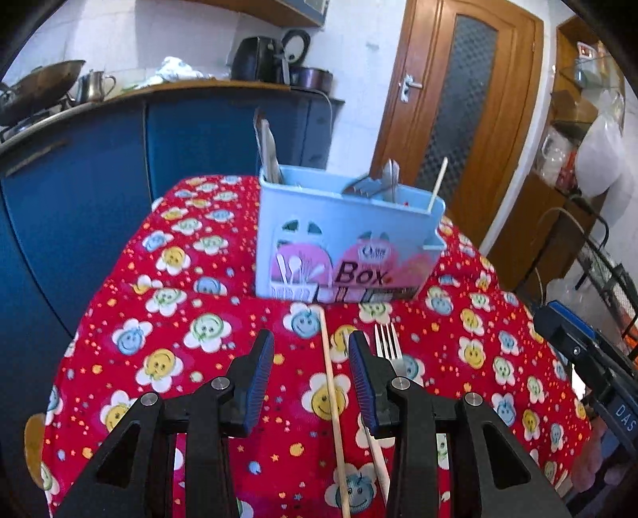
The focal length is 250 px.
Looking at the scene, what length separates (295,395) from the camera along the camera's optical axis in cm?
16.5

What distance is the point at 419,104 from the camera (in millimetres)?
1046

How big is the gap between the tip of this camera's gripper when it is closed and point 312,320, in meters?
0.089

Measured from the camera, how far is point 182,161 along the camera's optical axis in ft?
1.831

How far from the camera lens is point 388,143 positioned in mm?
1262

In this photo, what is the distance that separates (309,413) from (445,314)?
0.186 m

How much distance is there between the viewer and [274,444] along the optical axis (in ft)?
0.437

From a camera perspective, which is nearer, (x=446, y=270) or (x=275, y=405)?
(x=275, y=405)

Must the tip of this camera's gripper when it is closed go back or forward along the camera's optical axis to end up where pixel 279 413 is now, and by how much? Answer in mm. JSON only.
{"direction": "forward", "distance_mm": 21}

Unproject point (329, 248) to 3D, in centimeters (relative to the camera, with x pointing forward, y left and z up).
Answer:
(20.2, -1.3, 2.0)

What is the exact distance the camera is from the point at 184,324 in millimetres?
191

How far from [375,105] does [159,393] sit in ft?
5.215

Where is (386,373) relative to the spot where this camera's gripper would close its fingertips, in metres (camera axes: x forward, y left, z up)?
(-0.046, -0.028, -0.003)

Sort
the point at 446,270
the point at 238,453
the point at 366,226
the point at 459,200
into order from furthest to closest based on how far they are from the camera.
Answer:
the point at 459,200
the point at 446,270
the point at 366,226
the point at 238,453

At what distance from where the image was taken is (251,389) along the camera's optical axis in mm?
77

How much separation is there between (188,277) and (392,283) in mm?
216

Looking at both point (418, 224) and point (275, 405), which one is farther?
point (418, 224)

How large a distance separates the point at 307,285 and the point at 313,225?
0.061 m

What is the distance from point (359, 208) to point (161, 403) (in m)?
0.173

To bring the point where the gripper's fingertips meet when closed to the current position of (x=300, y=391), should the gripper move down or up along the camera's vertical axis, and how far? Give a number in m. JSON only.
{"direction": "down", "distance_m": 0.053}

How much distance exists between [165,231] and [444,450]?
37.9cm

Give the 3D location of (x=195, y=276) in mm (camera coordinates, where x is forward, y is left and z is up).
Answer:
(247, 128, -4)

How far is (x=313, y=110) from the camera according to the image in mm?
1043

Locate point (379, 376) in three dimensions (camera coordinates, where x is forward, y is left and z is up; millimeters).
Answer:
(82, -24, -38)

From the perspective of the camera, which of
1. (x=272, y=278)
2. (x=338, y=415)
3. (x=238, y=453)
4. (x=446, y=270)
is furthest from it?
(x=446, y=270)

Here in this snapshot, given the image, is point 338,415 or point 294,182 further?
point 294,182

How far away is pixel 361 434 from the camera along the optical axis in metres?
0.145
